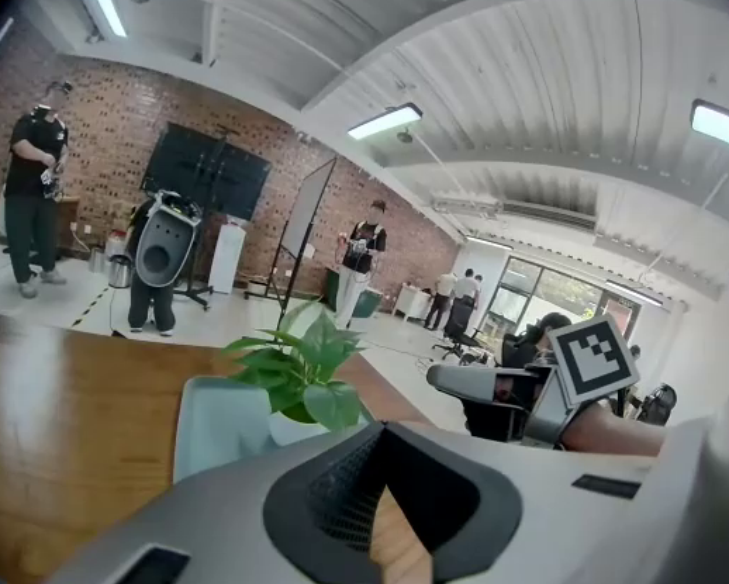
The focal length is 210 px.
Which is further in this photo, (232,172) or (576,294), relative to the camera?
(576,294)

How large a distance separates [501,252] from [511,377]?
238.51 inches

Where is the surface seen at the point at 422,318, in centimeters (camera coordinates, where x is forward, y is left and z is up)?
(500.1, -141.8, -64.4)

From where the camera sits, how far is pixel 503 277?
5041 millimetres

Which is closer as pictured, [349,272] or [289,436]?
[289,436]

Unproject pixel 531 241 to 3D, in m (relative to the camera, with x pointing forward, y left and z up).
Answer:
(4.206, -3.966, 1.309)

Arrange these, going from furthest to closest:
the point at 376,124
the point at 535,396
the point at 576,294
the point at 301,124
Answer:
the point at 576,294, the point at 301,124, the point at 376,124, the point at 535,396

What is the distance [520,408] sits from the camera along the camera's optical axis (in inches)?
5.37

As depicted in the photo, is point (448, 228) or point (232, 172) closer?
point (232, 172)

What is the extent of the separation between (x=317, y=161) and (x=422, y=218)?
8.804ft

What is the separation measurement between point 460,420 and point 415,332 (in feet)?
8.037

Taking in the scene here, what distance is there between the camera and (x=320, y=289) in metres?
3.784

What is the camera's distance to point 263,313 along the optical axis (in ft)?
8.099

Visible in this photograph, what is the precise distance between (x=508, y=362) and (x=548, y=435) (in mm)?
1237

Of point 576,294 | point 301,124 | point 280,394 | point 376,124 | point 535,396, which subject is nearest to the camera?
point 535,396

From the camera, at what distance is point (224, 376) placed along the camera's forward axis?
1.212 ft

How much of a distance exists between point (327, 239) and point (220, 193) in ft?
6.155

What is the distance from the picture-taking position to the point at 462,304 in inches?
131.02

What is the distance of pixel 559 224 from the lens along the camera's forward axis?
2.271 metres

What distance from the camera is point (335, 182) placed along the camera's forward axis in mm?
3316

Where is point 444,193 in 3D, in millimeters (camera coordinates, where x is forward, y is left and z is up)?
(4215, -1671, 2160)

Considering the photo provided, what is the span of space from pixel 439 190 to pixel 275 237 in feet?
11.061

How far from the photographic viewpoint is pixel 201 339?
150.0 centimetres
